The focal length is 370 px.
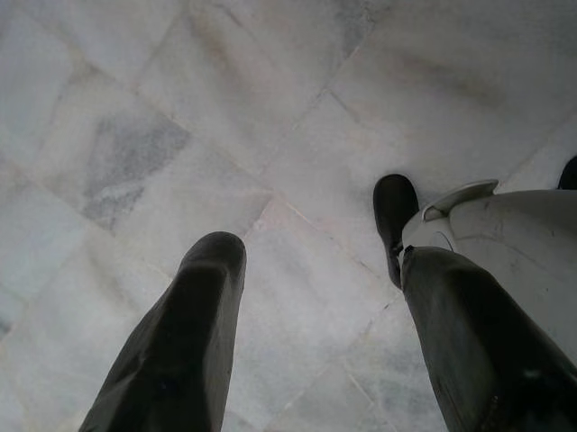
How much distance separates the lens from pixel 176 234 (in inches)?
27.37

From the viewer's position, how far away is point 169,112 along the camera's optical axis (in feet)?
2.19

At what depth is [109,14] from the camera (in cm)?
66.2

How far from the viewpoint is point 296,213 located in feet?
2.15

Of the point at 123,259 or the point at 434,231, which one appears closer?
the point at 434,231

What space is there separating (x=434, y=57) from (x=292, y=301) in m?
0.48

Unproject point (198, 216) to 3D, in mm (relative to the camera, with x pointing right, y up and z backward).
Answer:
(-173, -1, -683)

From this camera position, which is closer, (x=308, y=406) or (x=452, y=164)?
(x=452, y=164)

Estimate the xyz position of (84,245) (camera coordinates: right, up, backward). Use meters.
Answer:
(-0.414, -0.059, -0.730)

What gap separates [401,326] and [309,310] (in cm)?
16.5

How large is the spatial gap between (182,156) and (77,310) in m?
0.40

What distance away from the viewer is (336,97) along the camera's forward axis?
62.0 centimetres

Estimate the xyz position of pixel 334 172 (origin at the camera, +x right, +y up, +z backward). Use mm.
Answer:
(73, 75, -636)

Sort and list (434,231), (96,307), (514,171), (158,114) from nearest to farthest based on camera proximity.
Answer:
(434,231) < (514,171) < (158,114) < (96,307)

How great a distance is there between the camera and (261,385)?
2.319ft

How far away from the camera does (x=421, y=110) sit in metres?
0.60

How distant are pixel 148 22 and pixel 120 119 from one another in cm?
17.9

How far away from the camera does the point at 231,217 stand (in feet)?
2.21

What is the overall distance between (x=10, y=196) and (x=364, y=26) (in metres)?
0.76

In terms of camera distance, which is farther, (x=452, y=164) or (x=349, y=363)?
(x=349, y=363)

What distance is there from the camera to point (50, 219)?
0.73 metres

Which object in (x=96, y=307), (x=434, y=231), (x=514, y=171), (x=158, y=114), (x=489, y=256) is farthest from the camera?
(x=96, y=307)

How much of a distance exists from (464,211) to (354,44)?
46.5cm
